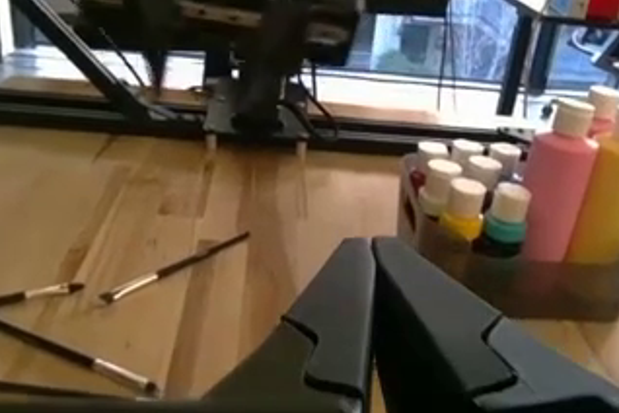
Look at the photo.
- If the tall pink bottle located at (559, 191) started tipping sideways toward the tiny white-capped bottles located at (466, 184), which side of the tall pink bottle located at (559, 191), right or left as the camera sees it, would need a brace?
- left
- If every pixel's x is replaced by the image width minus x, which side of the tiny white-capped bottles located at (466, 184) does the tall pink bottle located at (559, 191) land on, right or left?
- left
